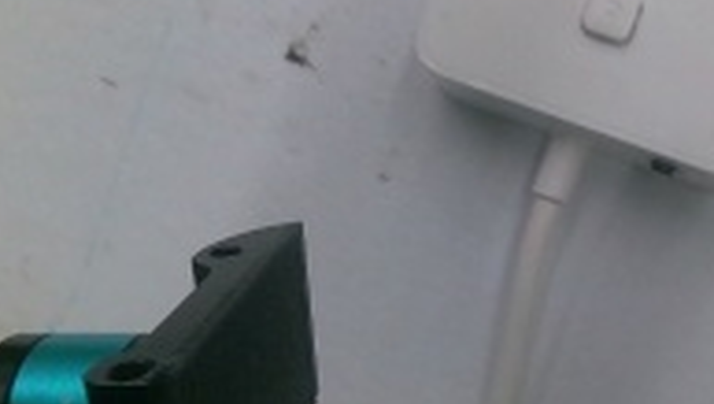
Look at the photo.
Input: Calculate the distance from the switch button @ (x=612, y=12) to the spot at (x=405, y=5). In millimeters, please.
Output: 67 mm
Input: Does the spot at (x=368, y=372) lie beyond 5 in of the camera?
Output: yep
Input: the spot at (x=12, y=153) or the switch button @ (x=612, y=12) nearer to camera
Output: the switch button @ (x=612, y=12)
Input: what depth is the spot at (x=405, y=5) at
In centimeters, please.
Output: 23 cm
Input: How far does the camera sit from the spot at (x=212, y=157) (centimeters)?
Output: 24 cm
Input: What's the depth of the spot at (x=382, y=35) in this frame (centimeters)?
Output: 23 cm
